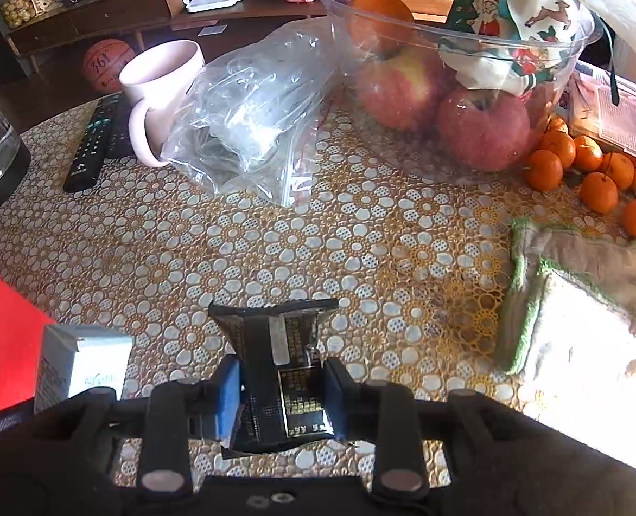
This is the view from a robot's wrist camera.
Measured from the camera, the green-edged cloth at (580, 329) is 9 inches away.
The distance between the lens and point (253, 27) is 60 inches.
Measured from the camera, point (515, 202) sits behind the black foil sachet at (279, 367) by 7 inches.
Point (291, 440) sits 5 inches from the camera.
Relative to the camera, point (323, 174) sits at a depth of 13 inches.
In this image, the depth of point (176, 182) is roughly 14 inches.
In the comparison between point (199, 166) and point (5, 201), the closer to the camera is point (199, 166).
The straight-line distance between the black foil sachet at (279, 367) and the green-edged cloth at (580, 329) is 8 inches.
